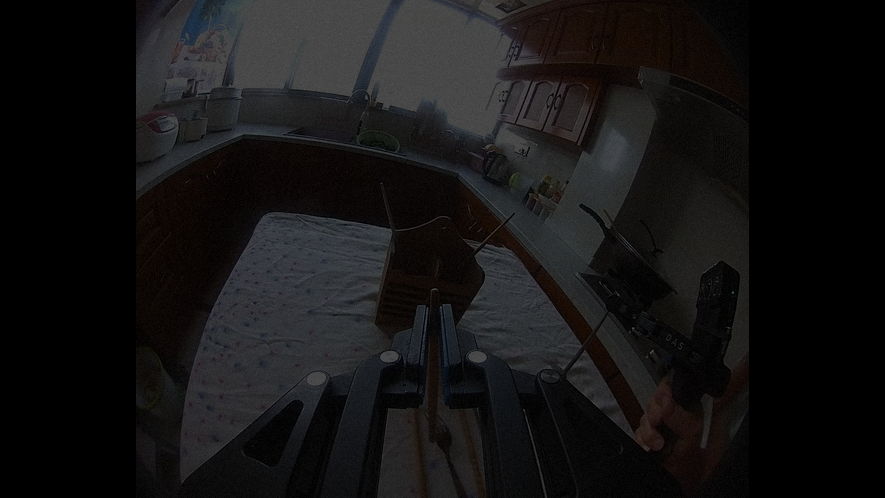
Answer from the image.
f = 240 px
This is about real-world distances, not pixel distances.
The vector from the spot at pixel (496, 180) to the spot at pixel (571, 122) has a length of 72.6 centimetres.
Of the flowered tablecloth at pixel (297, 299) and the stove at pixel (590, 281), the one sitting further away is the stove.
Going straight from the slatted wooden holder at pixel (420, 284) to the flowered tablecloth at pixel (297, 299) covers 21.4 centimetres.
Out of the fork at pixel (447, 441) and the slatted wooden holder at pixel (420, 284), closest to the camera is the fork.
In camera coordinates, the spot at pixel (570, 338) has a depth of 49.4 centimetres.
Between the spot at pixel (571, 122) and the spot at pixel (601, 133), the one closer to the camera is the spot at pixel (601, 133).
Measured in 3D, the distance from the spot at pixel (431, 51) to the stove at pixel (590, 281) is 209.5 centimetres.
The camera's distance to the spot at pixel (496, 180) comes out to 158.3 centimetres.
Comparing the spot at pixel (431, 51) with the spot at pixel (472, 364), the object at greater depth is the spot at pixel (431, 51).
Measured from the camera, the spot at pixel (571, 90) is 90.0 centimetres away.
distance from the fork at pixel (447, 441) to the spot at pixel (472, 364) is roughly 25.6 centimetres
